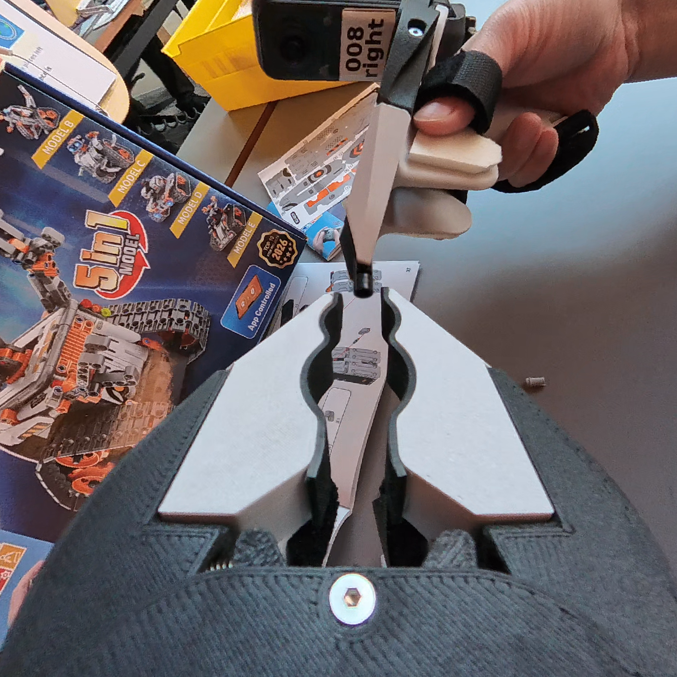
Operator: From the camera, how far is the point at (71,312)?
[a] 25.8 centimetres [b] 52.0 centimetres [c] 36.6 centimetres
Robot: a
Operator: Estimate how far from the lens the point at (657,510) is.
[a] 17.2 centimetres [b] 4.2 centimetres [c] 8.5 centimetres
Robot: a
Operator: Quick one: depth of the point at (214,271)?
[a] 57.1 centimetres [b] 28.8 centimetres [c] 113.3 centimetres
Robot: b
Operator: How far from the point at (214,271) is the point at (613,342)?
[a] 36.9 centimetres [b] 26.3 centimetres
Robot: b
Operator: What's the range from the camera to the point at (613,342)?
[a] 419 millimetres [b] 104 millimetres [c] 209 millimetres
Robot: c
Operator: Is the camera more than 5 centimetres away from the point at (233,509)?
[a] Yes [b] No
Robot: a
